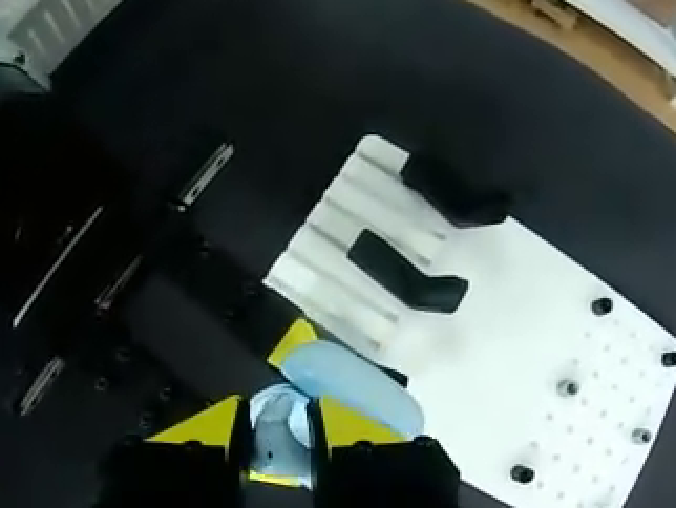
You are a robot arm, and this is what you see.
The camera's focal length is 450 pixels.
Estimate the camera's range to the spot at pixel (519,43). About 0.337 m.
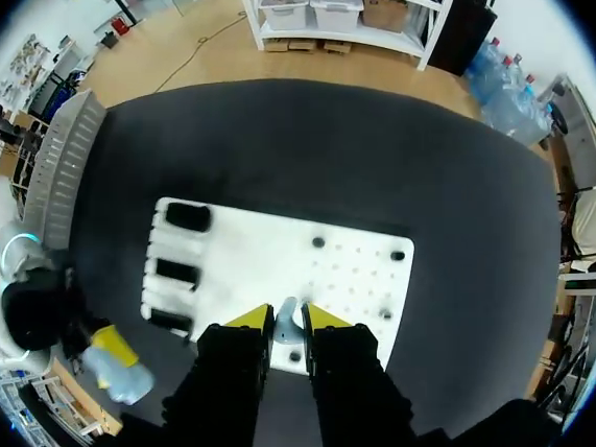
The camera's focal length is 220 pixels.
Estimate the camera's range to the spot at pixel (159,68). About 1.331 m.
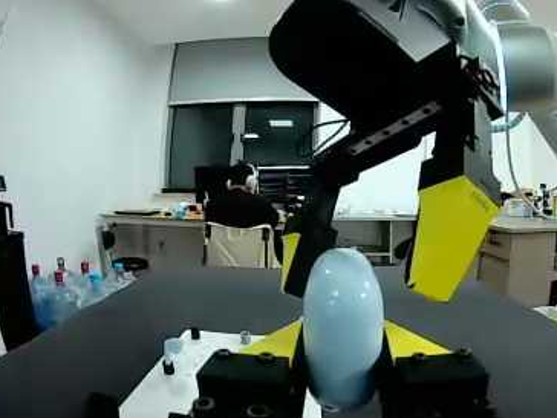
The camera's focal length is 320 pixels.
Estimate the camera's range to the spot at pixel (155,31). About 2.700 m.
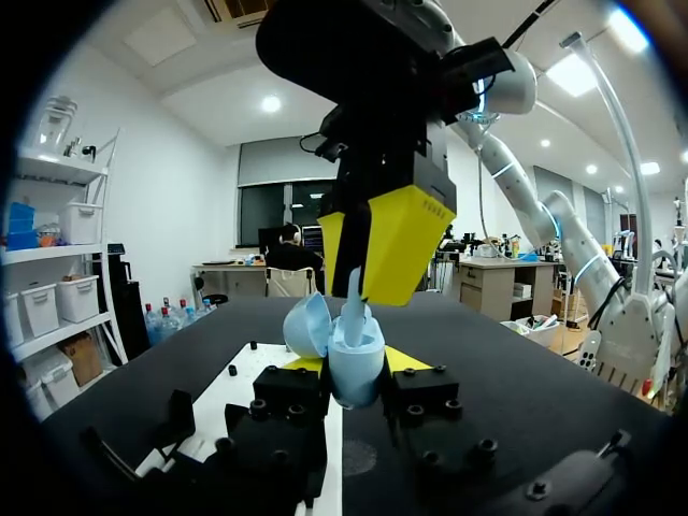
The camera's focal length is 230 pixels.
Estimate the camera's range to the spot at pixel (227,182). About 2.832 m.
